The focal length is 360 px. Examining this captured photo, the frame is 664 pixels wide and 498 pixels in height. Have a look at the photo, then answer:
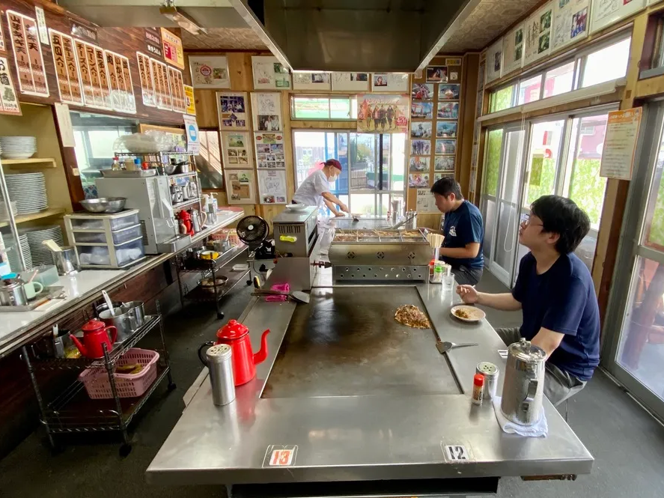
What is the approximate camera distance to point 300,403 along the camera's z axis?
4.11 ft

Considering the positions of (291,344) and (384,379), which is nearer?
(384,379)

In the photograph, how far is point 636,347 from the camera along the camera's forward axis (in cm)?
241

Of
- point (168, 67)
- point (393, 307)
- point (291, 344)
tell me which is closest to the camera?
point (291, 344)

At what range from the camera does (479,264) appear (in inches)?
116

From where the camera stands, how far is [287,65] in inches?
69.5

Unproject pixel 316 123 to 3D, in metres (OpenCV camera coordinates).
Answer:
(-0.22, -1.96, 5.68)

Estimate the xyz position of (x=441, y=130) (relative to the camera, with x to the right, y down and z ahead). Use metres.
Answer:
(1.77, -1.89, 5.58)

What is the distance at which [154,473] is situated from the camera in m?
1.04

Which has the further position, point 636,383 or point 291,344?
point 636,383

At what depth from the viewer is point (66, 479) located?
6.94 ft

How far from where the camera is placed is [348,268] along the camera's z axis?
2.31m

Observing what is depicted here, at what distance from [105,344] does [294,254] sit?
1151 mm

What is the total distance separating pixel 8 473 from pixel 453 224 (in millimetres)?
3235

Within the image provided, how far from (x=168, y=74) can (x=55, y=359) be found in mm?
3047

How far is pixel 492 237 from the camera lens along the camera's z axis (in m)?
5.05

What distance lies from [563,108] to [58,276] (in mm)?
4206

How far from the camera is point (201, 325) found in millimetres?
3766

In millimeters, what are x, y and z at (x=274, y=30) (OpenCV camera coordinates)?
(-229, -899, 1507)

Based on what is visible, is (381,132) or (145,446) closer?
(145,446)

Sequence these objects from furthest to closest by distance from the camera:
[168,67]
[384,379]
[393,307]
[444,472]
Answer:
[168,67] → [393,307] → [384,379] → [444,472]

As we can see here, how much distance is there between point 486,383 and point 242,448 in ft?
2.64

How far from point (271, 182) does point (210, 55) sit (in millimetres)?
2009
